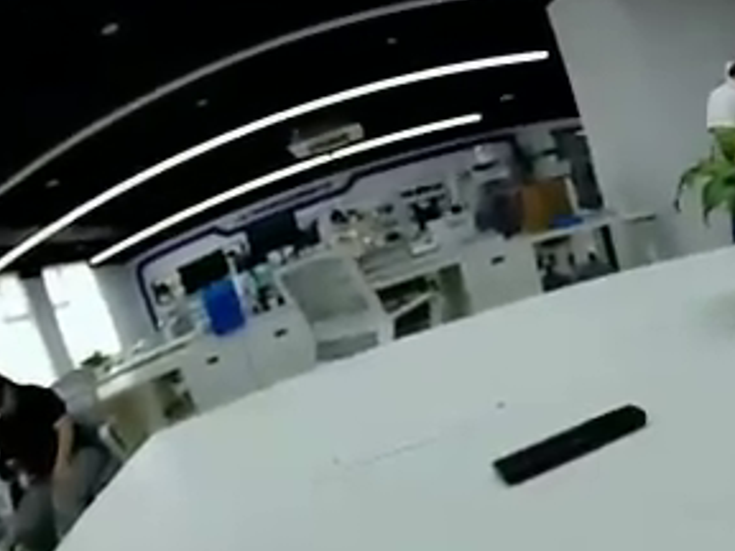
Looking at this photo, is the spot at column 532, row 465 or the spot at column 131, row 230 farther from where the picture was taken? Reply in plain English.
The spot at column 131, row 230, I'd say.
Report the point-to-point distance between the spot at column 641, row 177 and the spot at column 534, row 187. Reply in plain English.
approx 66 centimetres
In this picture, how far from the camera is the spot at column 534, row 187? Reply in plain English.
Around 315 centimetres.
the depth at the spot at column 588, row 269? Reply in plain English.
348 centimetres or so.
Quick one: the spot at column 616, row 164 or the spot at column 414, row 220, which is farther out from the camera? Reply in plain English.
The spot at column 414, row 220, by depth.
how far away is the spot at column 641, row 177 from the camera in this shot
Reply in plain English.
It's 295 centimetres away.
